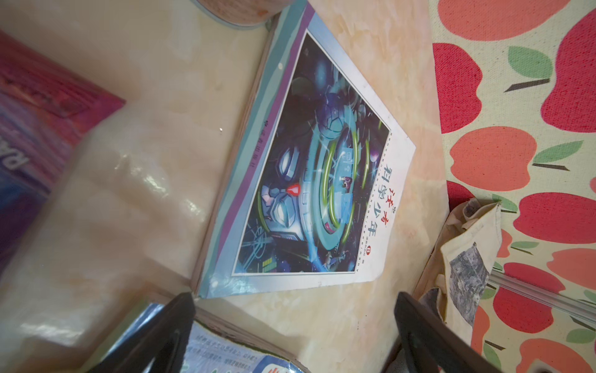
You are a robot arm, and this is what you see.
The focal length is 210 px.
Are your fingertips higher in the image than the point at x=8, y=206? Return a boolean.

False.

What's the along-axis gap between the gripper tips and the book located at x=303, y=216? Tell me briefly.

The approach depth from the fingertips to the book located at x=303, y=216 is about 8.2 centimeters.

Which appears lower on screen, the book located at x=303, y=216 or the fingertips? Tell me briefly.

The fingertips are lower in the photo.

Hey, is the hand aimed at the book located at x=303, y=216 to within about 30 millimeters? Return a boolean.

true

